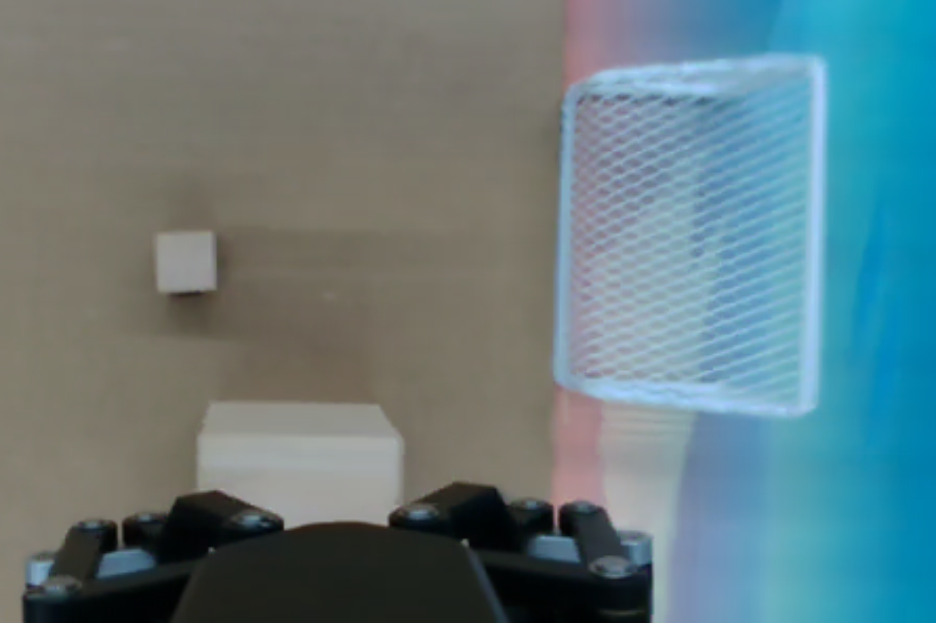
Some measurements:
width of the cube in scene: 2.1 cm
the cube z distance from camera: 32.0 cm
